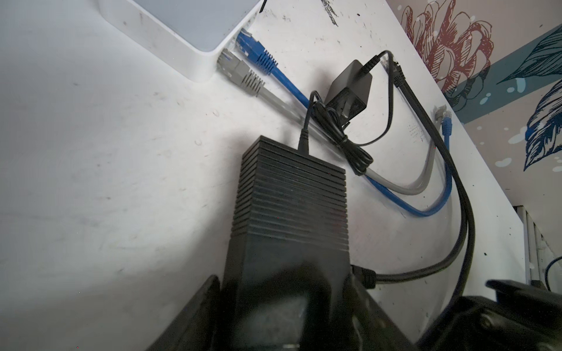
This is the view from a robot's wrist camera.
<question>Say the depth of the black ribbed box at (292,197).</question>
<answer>Its depth is about 4.2 inches.</answer>
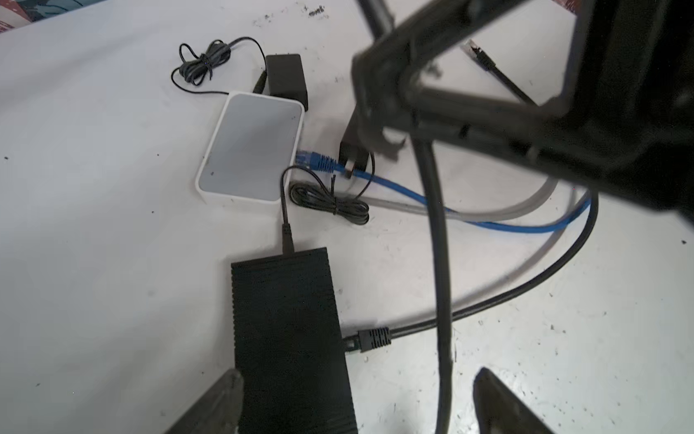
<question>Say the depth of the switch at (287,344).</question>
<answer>Its depth is about 6.8 inches.</answer>
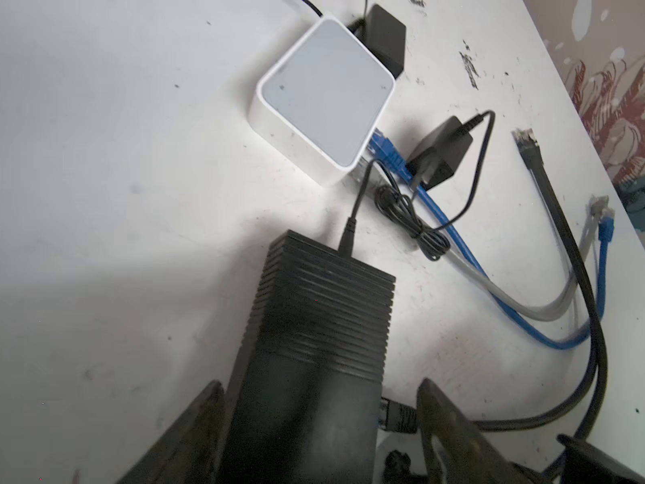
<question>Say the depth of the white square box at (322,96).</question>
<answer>Its depth is about 6.5 inches.</answer>
